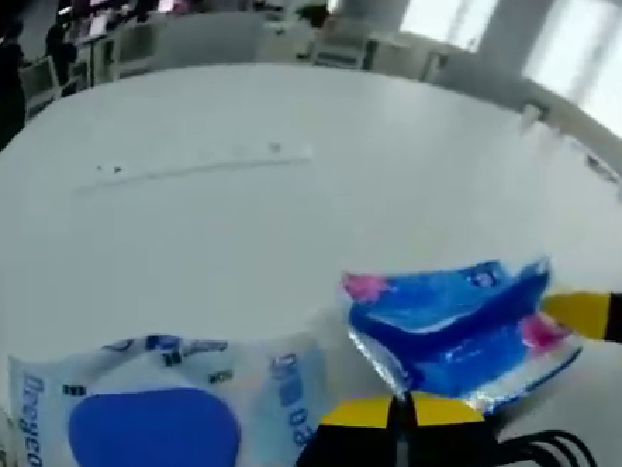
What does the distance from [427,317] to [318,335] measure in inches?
2.98

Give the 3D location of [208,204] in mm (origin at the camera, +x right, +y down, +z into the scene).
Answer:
(-95, -28, 264)

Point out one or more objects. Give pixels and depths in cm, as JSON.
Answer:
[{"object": "white bench", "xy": [194, 224], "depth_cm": 24.3}]

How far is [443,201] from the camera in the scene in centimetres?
31.0

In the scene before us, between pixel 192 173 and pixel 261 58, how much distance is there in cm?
269.8

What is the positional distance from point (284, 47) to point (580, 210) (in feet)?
9.255

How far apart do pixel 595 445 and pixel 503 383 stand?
140 millimetres

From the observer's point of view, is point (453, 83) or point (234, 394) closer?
point (234, 394)

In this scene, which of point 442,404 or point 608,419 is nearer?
point 442,404

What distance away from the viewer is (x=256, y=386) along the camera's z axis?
0.140m

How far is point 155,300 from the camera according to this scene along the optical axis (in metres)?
0.185

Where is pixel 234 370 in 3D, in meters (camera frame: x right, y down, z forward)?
(-0.045, 0.071, 0.146)

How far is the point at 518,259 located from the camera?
9.90 inches

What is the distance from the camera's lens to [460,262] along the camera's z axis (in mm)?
239

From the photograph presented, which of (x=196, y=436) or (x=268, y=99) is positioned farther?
(x=268, y=99)

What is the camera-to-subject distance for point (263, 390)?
138 millimetres

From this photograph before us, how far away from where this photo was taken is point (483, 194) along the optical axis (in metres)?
0.342

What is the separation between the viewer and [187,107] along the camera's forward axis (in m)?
0.451
